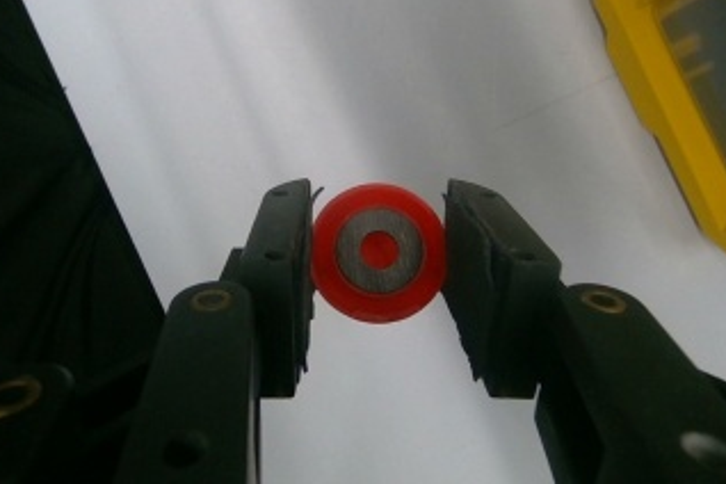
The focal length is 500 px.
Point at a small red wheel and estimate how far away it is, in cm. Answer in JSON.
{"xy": [377, 270], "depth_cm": 9.1}
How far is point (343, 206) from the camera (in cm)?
9.0
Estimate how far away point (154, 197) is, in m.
0.28
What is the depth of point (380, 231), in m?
0.09
